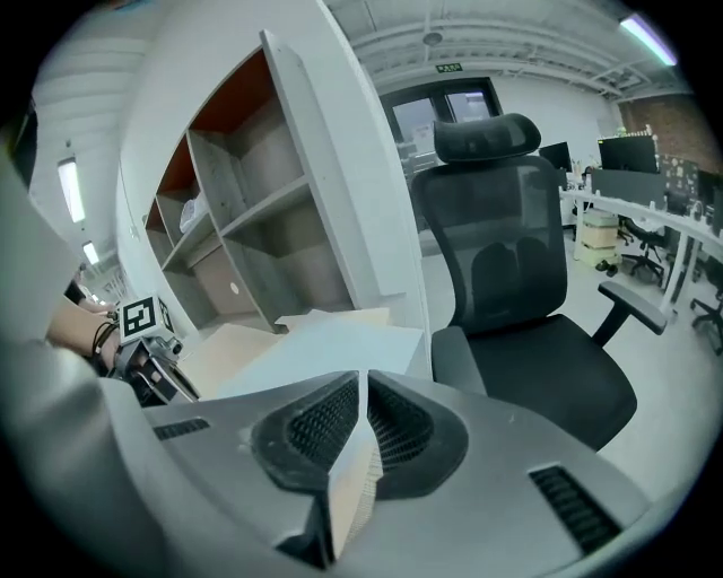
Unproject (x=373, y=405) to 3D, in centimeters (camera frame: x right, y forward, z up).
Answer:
(0.8, 9.3, -7.1)

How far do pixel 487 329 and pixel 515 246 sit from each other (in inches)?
11.43

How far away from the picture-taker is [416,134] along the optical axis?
2.098 metres

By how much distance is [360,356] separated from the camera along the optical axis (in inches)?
7.54

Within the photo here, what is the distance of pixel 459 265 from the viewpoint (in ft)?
1.583

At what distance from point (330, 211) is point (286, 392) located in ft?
0.754

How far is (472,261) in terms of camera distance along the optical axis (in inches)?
18.44

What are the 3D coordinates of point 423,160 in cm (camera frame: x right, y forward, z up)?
(100.5, 228.3, 208.0)

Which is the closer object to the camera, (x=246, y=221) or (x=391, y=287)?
(x=246, y=221)

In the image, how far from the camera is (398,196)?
1.038 ft

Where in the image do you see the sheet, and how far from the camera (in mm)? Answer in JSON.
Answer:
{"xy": [322, 346], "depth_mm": 228}

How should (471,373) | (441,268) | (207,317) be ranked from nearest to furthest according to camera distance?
(471,373) → (207,317) → (441,268)

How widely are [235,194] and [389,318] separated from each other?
45.3cm

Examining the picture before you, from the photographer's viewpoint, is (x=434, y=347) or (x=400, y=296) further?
(x=400, y=296)

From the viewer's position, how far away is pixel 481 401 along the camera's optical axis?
6.0 cm

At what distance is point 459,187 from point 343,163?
1.181 ft

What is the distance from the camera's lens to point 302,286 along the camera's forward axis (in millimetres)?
477

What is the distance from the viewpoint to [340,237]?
253 mm
